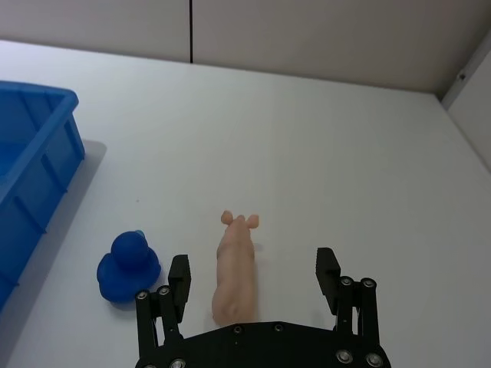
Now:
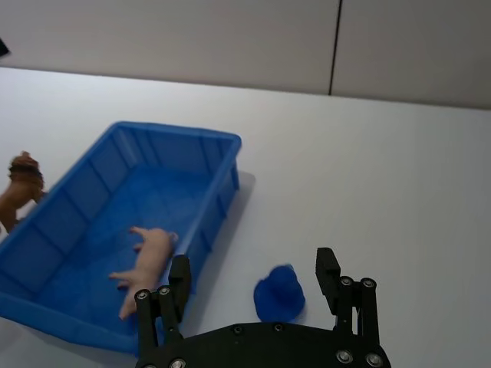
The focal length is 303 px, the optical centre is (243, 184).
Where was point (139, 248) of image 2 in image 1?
out of view
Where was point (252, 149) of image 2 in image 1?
[102, 115]
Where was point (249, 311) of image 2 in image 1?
[96, 294]
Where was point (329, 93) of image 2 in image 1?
[190, 60]
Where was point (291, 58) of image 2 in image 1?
[145, 18]
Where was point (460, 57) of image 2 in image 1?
[303, 29]
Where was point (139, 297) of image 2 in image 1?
on the gripper
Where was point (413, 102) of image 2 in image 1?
[269, 72]
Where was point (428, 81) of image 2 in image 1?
[280, 51]
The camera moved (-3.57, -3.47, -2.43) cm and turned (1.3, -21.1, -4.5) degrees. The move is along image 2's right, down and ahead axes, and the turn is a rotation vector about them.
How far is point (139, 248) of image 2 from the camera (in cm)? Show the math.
Match in image 1: out of view, so can't triangulate
Estimated depth ≈ 33.2 cm
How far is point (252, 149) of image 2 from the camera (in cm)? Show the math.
Match in image 1: (102, 115)
Lens distortion: small
Corrected for the turn = (102, 115) rotated by (-1.3, 21.1, 4.5) degrees = (228, 122)
Disparity in y = 122 − 149 = -27 px
Pixels from centre = 122 − 184 = -62 px
Depth = (focal length × move down − pixels from centre × move ahead) ÷ disparity = (303 × (-3.47) − (-62) × (-2.43)) ÷ (-27) = (-1051.41 − 150.66) ÷ (-27) = -1202.07 ÷ (-27) = 44.5 cm
